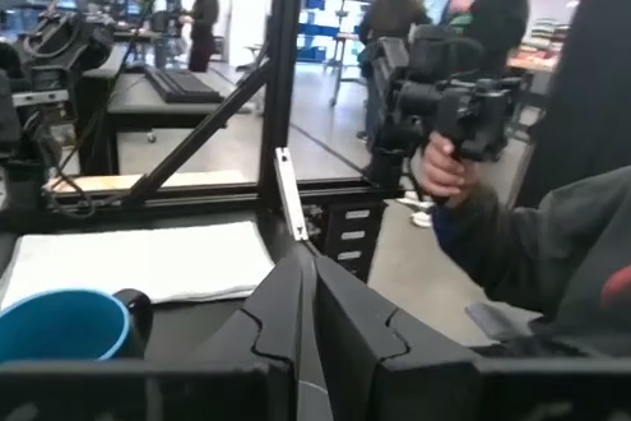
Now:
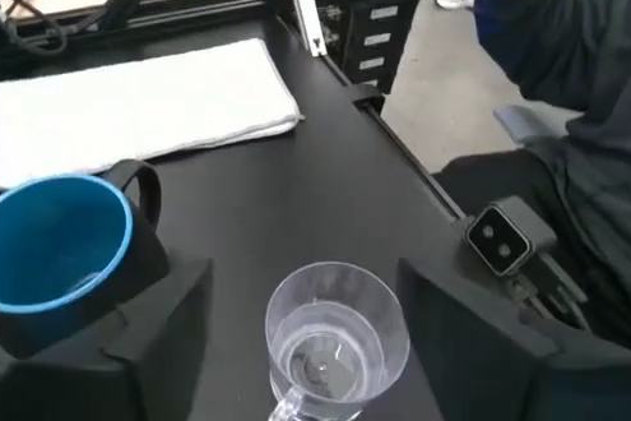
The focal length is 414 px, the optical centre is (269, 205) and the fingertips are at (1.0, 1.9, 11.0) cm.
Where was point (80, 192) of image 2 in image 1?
[88, 302]
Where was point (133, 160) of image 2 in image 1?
[135, 288]
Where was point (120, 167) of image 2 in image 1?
[123, 292]
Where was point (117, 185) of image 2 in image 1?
[120, 300]
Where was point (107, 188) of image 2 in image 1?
[111, 299]
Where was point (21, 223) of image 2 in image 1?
[33, 324]
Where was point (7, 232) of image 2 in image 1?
[21, 330]
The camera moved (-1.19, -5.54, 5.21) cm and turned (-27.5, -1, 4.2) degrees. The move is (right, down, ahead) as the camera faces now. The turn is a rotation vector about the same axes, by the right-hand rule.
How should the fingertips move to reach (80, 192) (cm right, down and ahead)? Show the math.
In image 1: (88, 302)
Lens distortion: small
Without the rotation = (88, 302) rotated by (27.5, 1, -4.2) degrees = (97, 112)
Parallax in y = 112 - 192 = -80 px
Pixels from centre = 112 - 205 = -93 px
Depth = (focal length * move down - pixels from centre * move ahead) / parallax = (414 * (-5.54) - (-93) * 5.21) / (-80) = (-2293.56 - (-484.53)) / (-80) = -1809.03 / (-80) = 22.6 cm
Right of the camera = (x - centre x) * depth / focal length = (80 - 269) * 22.6 / 414 = -10.3 cm
Down from the camera = (y - centre y) * depth / focal length = (192 - 205) * 22.6 / 414 = -0.7 cm
From the fingertips = (right, down, depth) - fingertips = (-10.3, -0.7, 22.6) - (1.0, 1.9, 11.0) = (-11.3, -2.6, 11.6) cm
Would the fingertips close on that exact spot? no
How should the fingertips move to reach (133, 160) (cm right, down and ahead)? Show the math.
In image 1: (135, 288)
Lens distortion: small
Without the rotation = (135, 288) rotated by (27.5, 1, -4.2) degrees = (140, 95)
Parallax in y = 95 - 160 = -65 px
Pixels from centre = 95 - 205 = -110 px
Depth = (focal length * move down - pixels from centre * move ahead) / parallax = (414 * (-5.54) - (-110) * 5.21) / (-65) = (-2293.56 - (-573.1)) / (-65) = -1720.46 / (-65) = 26.5 cm
Right of the camera = (x - centre x) * depth / focal length = (133 - 269) * 26.5 / 414 = -8.7 cm
Down from the camera = (y - centre y) * depth / focal length = (160 - 205) * 26.5 / 414 = -2.9 cm
From the fingertips = (right, down, depth) - fingertips = (-8.7, -2.9, 26.5) - (1.0, 1.9, 11.0) = (-9.7, -4.8, 15.5) cm
Would the fingertips close on that exact spot? no
